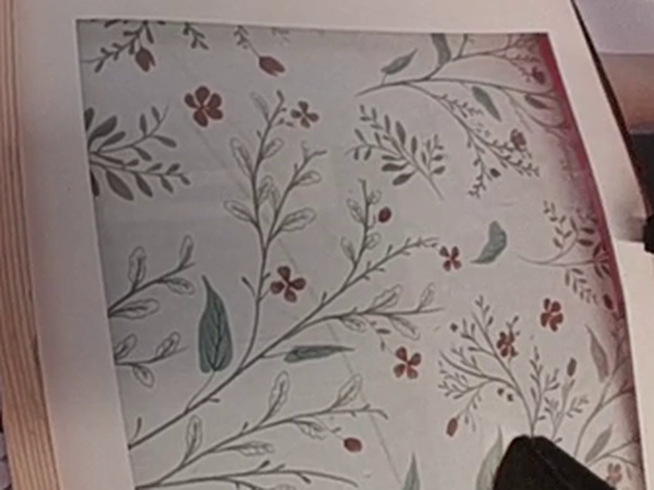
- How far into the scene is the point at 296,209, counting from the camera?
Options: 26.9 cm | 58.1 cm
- 26.9 cm
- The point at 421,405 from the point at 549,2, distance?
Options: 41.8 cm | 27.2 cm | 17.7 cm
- 27.2 cm
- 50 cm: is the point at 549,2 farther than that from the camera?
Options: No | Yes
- No
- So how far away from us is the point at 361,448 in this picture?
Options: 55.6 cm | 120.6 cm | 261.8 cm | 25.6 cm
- 25.6 cm
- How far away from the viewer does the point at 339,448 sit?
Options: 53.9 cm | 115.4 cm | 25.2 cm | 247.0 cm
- 25.2 cm
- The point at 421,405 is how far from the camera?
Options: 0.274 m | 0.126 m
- 0.274 m
